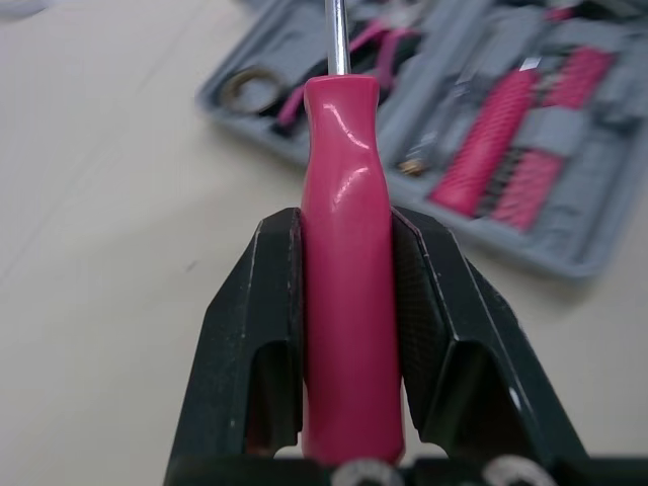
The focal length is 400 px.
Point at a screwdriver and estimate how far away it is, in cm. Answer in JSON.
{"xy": [351, 377], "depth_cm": 7.3}
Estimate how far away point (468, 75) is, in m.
0.26
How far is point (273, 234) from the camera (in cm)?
7.6
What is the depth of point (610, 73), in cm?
23.6
